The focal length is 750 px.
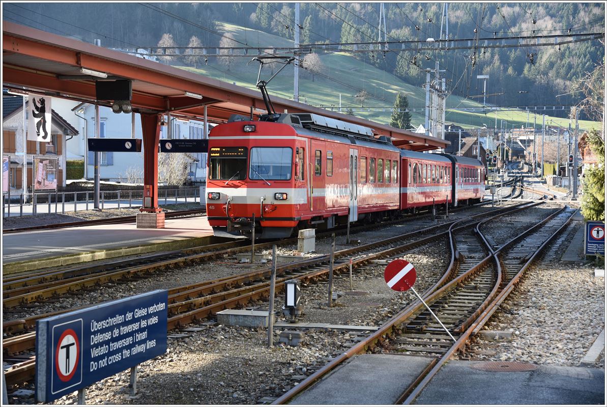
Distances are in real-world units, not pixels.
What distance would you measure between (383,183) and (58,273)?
16.6 m

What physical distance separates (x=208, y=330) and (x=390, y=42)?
20.8 metres

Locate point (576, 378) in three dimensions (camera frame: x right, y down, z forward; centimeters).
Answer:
(273, 175, 752)

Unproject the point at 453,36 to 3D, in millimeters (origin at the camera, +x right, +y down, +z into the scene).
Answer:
(14186, -15749, 71188)

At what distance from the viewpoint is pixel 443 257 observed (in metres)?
19.4

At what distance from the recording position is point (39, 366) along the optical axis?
5.63 metres

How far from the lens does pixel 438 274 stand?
16.1 metres

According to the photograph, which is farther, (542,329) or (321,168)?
(321,168)

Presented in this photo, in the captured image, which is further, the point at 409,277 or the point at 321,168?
the point at 321,168

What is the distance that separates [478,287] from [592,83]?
33.9ft

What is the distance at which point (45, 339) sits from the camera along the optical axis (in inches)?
221

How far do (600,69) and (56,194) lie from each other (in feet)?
71.1

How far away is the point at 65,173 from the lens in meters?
46.6

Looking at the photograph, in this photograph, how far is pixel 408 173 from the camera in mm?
32719

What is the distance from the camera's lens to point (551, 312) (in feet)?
38.9

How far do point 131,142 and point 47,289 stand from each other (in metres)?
11.7

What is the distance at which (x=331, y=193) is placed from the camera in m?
22.9

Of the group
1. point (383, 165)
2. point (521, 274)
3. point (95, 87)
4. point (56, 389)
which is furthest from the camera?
point (383, 165)

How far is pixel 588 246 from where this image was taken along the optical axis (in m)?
17.1

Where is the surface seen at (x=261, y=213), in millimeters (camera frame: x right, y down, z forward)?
(-1111, 264, 20062)

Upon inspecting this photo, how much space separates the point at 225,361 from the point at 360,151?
17.8 meters

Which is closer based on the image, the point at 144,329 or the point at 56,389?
the point at 56,389

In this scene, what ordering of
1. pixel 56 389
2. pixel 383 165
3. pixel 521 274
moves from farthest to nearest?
pixel 383 165, pixel 521 274, pixel 56 389
